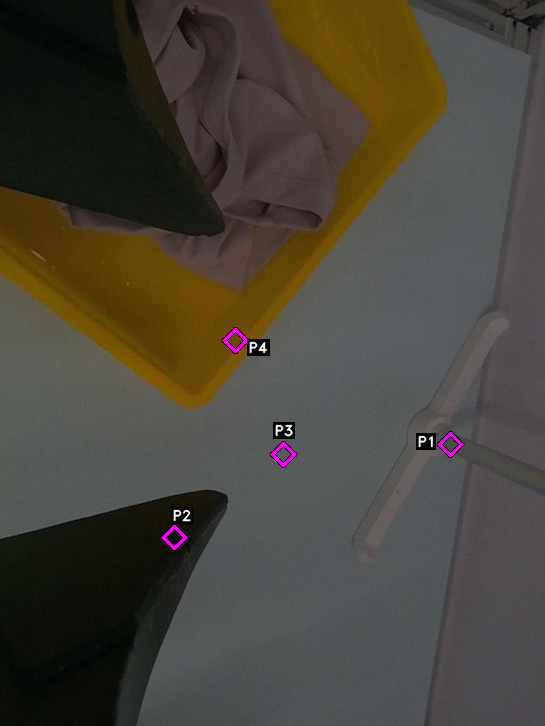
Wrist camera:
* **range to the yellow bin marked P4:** 36.9 cm.
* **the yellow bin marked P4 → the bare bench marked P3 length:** 17.0 cm.
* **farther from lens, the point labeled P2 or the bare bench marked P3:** The bare bench marked P3.
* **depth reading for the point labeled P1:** 54.8 cm.
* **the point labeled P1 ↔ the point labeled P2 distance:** 50.7 cm.
